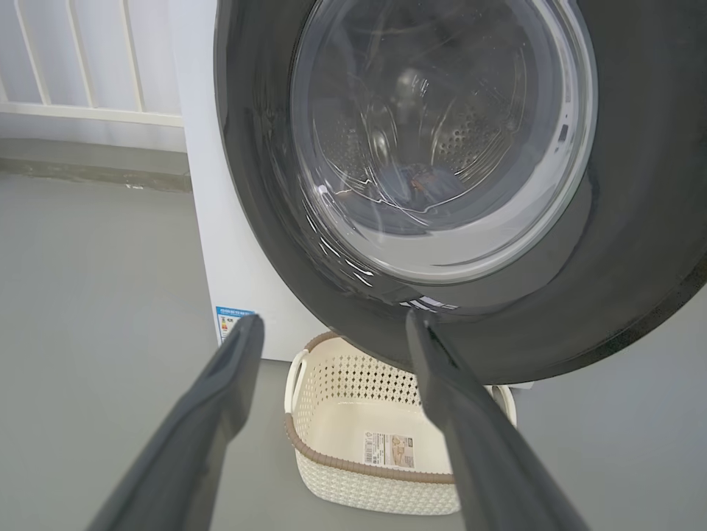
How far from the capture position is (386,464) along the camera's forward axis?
529mm

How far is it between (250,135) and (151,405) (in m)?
0.464

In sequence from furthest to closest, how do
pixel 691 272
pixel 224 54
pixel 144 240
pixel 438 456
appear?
pixel 144 240 > pixel 438 456 > pixel 224 54 > pixel 691 272

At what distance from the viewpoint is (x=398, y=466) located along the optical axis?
20.65 inches

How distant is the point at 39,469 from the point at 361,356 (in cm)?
48.5

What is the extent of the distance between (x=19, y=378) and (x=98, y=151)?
0.954m

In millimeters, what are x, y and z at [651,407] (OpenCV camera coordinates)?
(547, 261, 660)

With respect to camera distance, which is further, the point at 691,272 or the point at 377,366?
the point at 377,366

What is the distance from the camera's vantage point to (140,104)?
112.1cm

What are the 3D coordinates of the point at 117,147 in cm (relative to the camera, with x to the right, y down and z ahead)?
(-88.0, -43.6, 129.1)

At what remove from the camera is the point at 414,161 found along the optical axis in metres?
0.466

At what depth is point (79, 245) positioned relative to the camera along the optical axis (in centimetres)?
92.6

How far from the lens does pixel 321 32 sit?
14.74 inches

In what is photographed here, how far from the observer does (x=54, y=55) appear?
1.070 metres

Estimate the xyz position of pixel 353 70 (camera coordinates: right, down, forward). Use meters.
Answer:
(-0.001, -0.226, 0.410)

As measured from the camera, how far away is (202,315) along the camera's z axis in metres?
0.753

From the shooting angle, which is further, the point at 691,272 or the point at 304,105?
the point at 304,105

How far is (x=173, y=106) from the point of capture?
1.111m

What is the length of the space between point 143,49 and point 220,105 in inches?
36.92

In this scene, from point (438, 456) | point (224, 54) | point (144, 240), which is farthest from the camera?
point (144, 240)

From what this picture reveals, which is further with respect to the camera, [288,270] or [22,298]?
[22,298]

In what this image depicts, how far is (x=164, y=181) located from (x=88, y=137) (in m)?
0.389

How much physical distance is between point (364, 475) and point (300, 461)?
83mm
